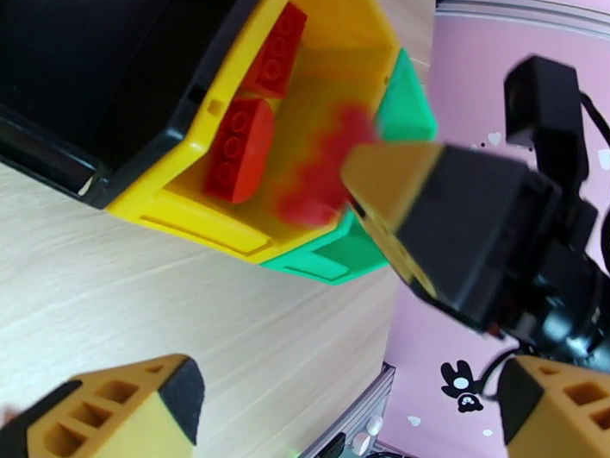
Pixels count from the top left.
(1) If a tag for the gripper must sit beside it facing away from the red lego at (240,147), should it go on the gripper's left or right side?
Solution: right
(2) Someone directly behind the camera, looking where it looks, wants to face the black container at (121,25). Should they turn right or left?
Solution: left
